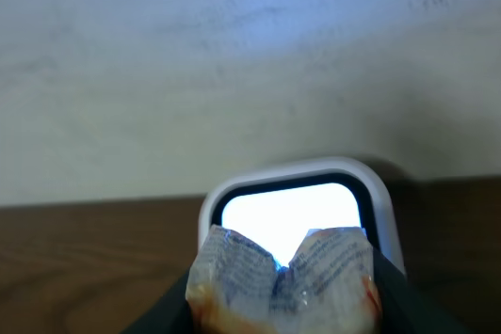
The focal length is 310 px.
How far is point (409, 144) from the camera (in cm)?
18.4
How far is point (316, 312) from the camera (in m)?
0.069
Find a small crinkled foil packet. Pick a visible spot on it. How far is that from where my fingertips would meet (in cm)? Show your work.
Where the fingertips would meet: pixel (280, 275), depth: about 9.5 cm
Small crinkled foil packet: pixel (250, 295), depth: about 7.2 cm
Forward = object depth - fingertip depth = 7.2 - 9.5 = -2.3 cm
Right of the fingertips: about -0.7 cm
Down from the fingertips: about -0.4 cm
Distance = sqrt(forward^2 + right^2 + down^2) = sqrt((-2.3)^2 + (-0.7)^2 + (-0.4)^2) = 2.4 cm
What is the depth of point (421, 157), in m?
0.194
